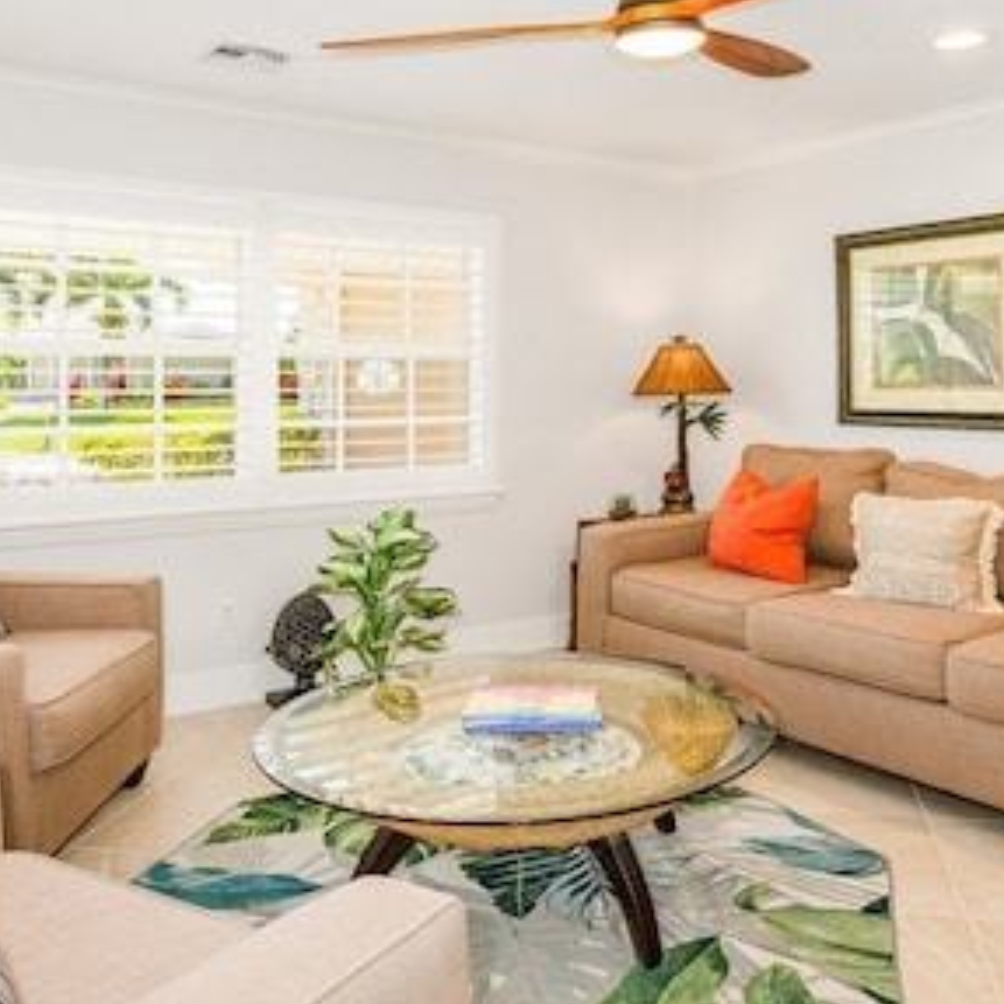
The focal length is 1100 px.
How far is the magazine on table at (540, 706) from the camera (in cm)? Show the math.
Endpoints: (462, 709), (602, 709)
Actual size ≈ 32.2 cm
Size in pixels = 602 − 462 = 140 px
Depth = focal length × actual size / size in pixels = 1100 × 32.2 / 140 = 253.0 cm
